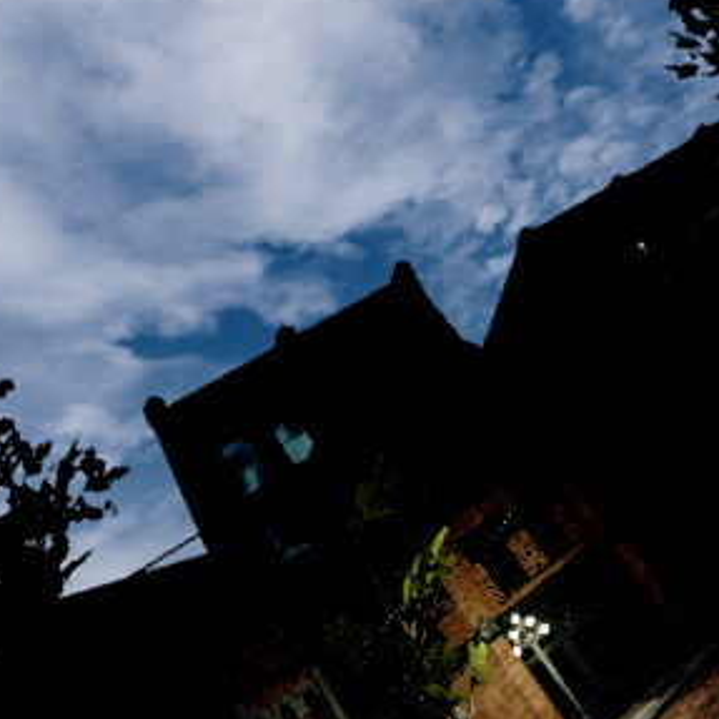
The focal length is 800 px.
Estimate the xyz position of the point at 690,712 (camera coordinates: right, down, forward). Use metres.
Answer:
(7.34, 7.72, 19.03)

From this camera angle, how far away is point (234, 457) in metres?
26.8

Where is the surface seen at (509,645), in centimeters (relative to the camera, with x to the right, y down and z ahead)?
(429, 805, 2440)

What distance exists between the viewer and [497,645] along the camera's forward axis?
24.2 m

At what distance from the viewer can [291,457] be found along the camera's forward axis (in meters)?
26.9

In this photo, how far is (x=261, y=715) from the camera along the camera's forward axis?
21.2 m

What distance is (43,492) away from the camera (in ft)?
39.7

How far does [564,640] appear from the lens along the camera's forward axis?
2455 centimetres

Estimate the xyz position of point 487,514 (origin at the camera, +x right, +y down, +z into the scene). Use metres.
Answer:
(3.99, 4.73, 26.27)

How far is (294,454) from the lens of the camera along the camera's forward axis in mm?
26979

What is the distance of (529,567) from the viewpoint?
2417 centimetres

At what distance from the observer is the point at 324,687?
23.0 m
